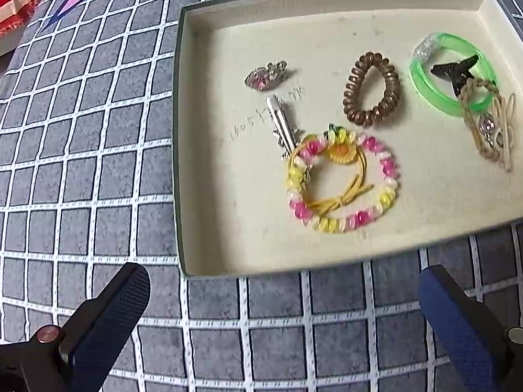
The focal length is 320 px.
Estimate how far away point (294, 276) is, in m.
0.196
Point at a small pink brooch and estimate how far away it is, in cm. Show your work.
Position in the image: (266, 75)
Edge pixels: (248, 87), (287, 67)
Size in the image = √((287 − 248)² + (87 − 67)²) = 44 px
Actual size ≈ 3.3 cm
Distance = focal length × actual size / size in the image = 320 × 3.3 / 44 = 24.0 cm
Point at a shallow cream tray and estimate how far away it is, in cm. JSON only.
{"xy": [216, 224], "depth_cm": 20.7}
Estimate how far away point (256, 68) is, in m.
0.245
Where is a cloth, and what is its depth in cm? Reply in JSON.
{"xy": [80, 140], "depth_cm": 24.0}
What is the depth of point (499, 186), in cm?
20.1
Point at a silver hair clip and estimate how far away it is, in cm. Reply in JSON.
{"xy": [281, 124], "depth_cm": 22.2}
